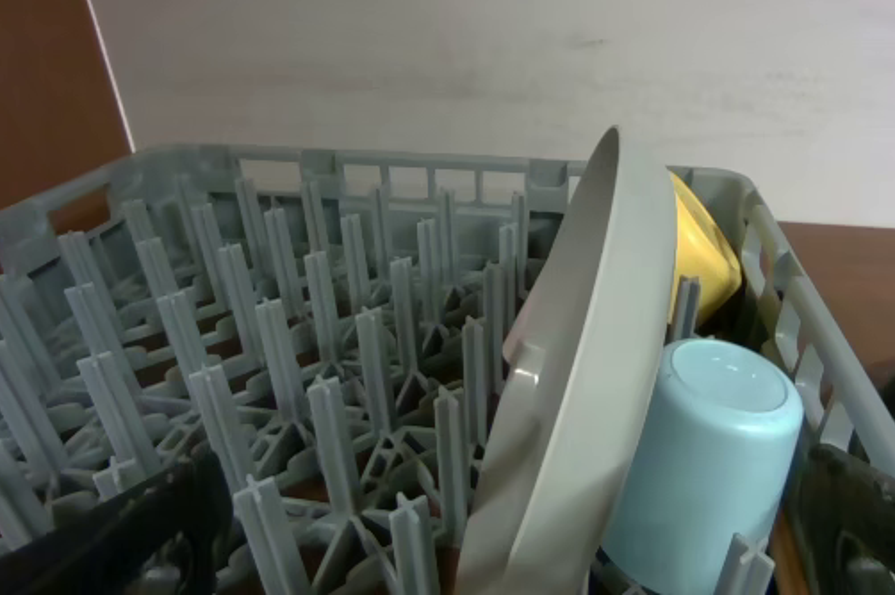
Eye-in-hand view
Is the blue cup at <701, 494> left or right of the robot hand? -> Pretty sure it's right.
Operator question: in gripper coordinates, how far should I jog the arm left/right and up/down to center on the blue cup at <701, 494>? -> It's 6.6 centimetres right and 8.8 centimetres down.
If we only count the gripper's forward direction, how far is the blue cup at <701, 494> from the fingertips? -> 7.9 centimetres from the fingertips.
